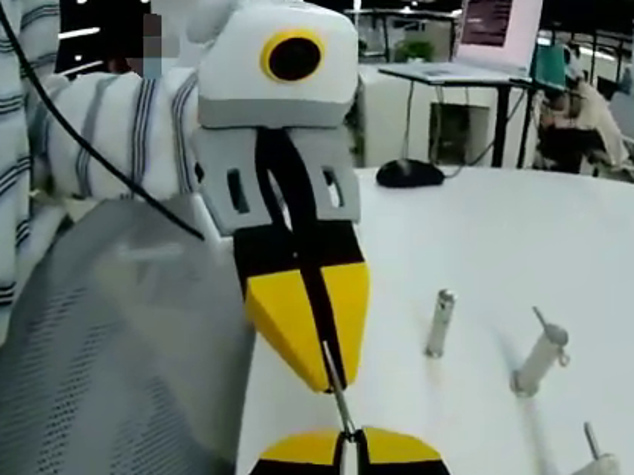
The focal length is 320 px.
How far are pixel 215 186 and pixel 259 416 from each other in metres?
0.170

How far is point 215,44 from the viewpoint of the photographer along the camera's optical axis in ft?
0.397

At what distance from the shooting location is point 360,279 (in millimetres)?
127

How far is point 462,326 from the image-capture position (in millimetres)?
254

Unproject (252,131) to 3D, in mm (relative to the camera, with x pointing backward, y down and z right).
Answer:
(-154, -54, -33)

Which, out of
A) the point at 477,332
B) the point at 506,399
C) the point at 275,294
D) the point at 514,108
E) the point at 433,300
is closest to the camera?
the point at 275,294

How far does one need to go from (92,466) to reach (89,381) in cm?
5.8

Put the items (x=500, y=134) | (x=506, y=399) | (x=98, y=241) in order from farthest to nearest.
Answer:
(x=500, y=134) → (x=98, y=241) → (x=506, y=399)

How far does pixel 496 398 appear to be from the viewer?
19.2 centimetres

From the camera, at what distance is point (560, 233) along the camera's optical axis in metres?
0.357

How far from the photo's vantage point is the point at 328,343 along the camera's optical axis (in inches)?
4.56

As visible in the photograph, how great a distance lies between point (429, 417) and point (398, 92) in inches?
77.09

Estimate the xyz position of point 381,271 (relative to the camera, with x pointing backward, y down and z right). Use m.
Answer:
(-0.330, 0.035, 0.067)

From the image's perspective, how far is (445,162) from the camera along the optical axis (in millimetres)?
2270

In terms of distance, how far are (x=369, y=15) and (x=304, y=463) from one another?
5541 mm

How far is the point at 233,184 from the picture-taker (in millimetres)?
142

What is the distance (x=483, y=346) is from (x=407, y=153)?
1903 mm

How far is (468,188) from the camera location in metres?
0.480

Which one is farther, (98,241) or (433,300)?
(433,300)

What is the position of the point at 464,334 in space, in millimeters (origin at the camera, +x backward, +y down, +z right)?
(-247, 80, 126)

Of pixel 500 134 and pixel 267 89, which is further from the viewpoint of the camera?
pixel 500 134

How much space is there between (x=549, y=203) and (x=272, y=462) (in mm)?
544

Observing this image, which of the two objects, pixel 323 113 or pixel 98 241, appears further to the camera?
pixel 98 241
